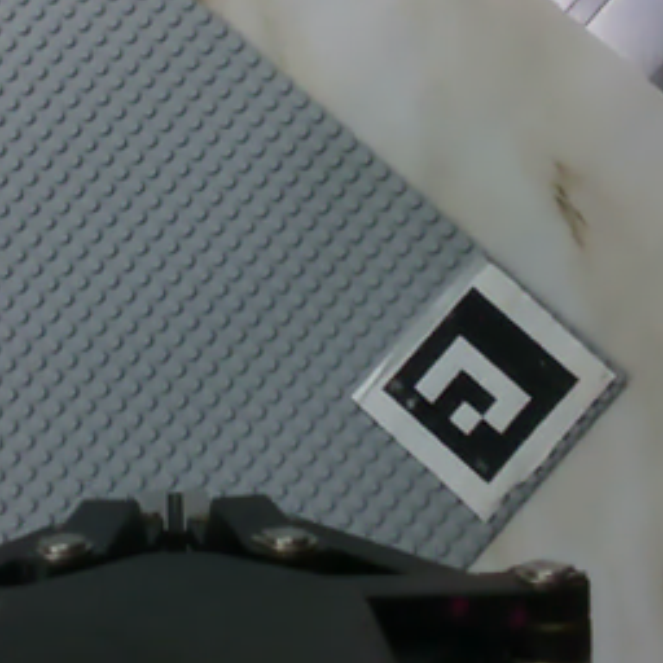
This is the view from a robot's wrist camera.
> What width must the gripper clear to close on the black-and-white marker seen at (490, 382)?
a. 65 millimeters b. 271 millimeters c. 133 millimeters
a.
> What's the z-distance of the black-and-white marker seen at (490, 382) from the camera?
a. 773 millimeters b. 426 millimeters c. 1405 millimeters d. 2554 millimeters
b.
